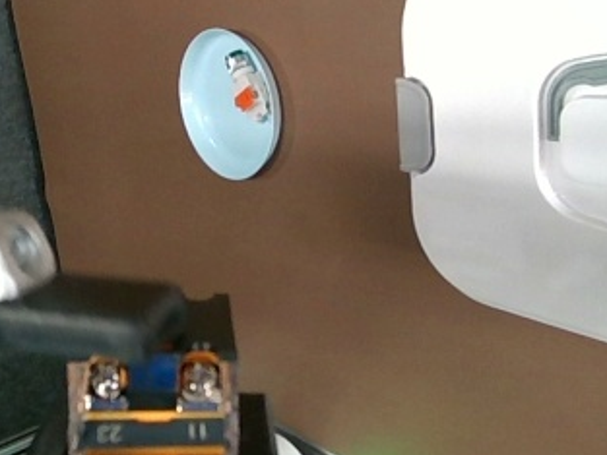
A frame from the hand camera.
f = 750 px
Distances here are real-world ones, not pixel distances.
Straight-line distance, the point at x=598, y=363 to the point at x=150, y=57: 27.0 in.
From where the picture was taken, the point at x=177, y=421 is about 4.9 in away.
The z-distance from the camera to the point at x=64, y=242 is 56.1 in.
Looking through the camera, the point at x=476, y=171 is about 19.2 in away.
Measured from the camera, the point at x=495, y=275 is 19.7 in away.
